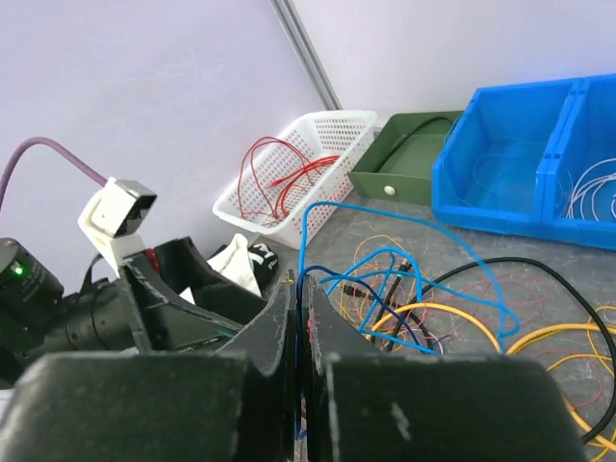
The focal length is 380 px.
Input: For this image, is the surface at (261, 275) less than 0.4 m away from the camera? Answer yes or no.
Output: no
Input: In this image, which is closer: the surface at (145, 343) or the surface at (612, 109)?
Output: the surface at (145, 343)
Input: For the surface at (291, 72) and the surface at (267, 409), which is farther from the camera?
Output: the surface at (291, 72)
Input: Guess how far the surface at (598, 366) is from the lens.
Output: 0.40 m
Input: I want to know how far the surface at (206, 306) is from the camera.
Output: 0.37 m
